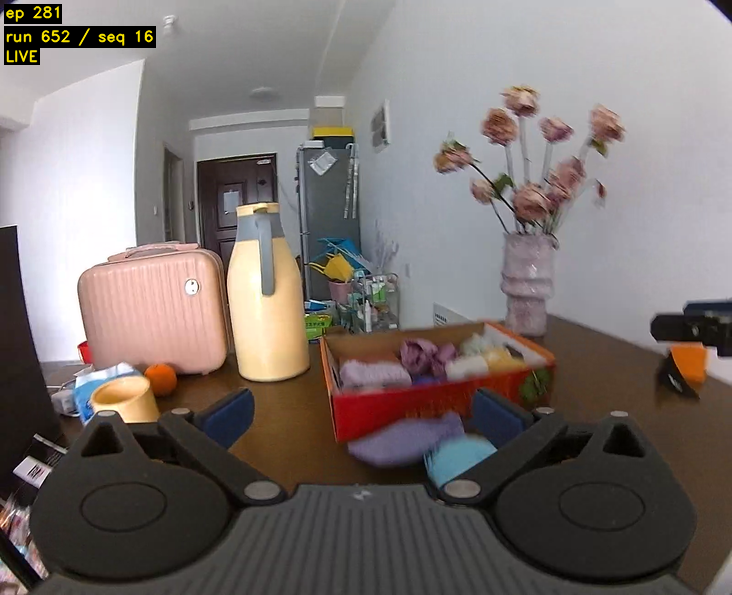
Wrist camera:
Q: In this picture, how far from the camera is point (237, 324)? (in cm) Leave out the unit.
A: 58
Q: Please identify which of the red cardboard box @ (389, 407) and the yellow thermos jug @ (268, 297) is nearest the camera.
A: red cardboard box
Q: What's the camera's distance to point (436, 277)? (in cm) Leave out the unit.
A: 176
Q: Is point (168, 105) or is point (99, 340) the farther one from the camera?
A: point (168, 105)
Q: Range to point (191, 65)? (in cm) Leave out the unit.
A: 228
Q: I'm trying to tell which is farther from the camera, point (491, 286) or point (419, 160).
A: point (419, 160)
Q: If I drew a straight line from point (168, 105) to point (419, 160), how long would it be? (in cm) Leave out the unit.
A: 292
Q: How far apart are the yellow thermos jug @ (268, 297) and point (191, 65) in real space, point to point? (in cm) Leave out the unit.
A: 314
